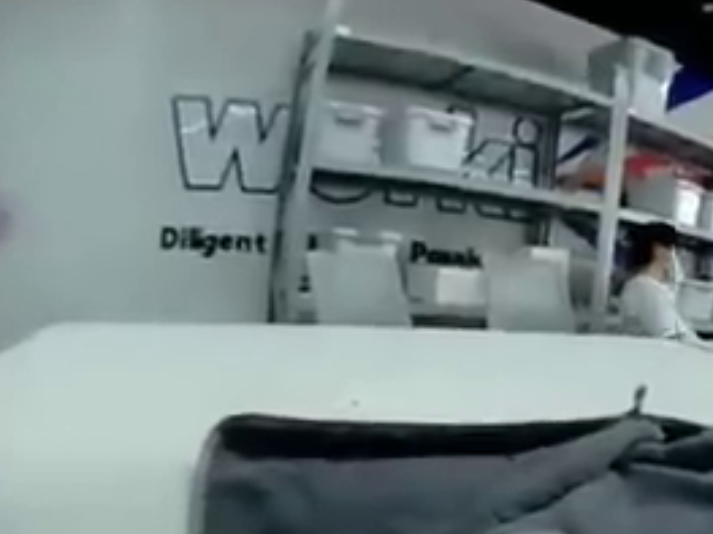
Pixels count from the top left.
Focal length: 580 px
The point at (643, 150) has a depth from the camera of 339.6 centimeters.
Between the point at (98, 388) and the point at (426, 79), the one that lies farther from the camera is the point at (426, 79).
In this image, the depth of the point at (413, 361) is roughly 85.0 centimeters.
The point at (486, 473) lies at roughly 37.2 centimeters from the camera.
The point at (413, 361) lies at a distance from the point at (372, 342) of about 17.1 centimeters.
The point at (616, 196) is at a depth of 259.5 centimeters.
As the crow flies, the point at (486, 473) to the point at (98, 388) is 45.7 centimeters.
